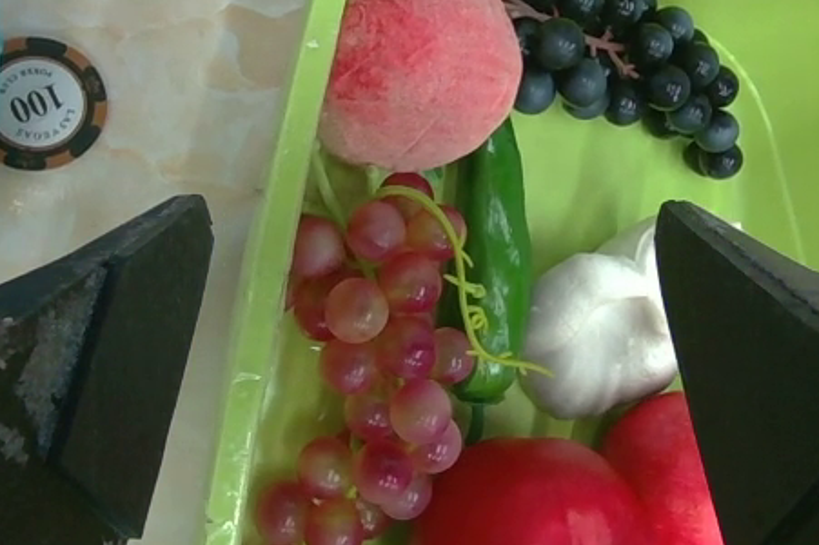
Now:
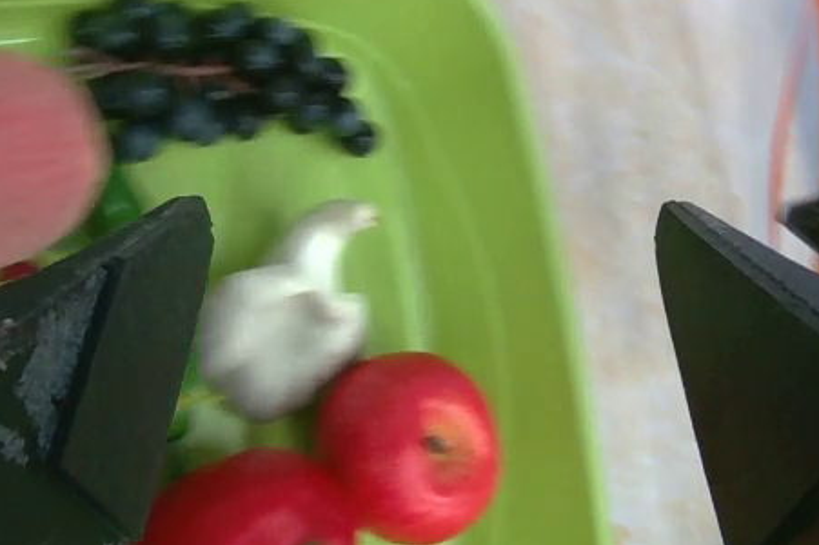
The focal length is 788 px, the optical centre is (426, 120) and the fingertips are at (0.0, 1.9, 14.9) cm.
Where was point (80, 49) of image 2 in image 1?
out of view
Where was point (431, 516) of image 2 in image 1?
out of view
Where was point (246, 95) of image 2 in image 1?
[632, 79]
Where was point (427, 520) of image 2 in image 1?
out of view
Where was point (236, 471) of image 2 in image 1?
[539, 455]
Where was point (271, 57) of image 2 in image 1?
[668, 48]
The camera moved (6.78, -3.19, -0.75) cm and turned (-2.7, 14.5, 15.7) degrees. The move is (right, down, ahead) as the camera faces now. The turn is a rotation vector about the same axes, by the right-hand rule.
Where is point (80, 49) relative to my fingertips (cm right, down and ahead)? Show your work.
In image 1: out of view, so can't triangulate
Depth: about 29.4 cm
Right of the camera = (x - centre x) * depth / focal length = (80 - 426) * 29.4 / 788 = -12.9 cm
Down from the camera = (y - centre y) * depth / focal length = (49 - 120) * 29.4 / 788 = -2.6 cm
Offset = (right, down, depth) - fingertips = (-12.9, -2.6, 29.4) - (0.0, 1.9, 14.9) = (-12.9, -4.5, 14.5) cm
Between the fingers? no
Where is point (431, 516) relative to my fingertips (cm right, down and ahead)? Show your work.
In image 1: out of view, so can't triangulate
Depth: about 30.1 cm
Right of the camera: about 0.2 cm
Down from the camera: about 15.3 cm
Offset = (right, down, depth) - fingertips = (0.2, 15.3, 30.1) - (0.0, 1.9, 14.9) = (0.2, 13.4, 15.2) cm
Between the fingers? no
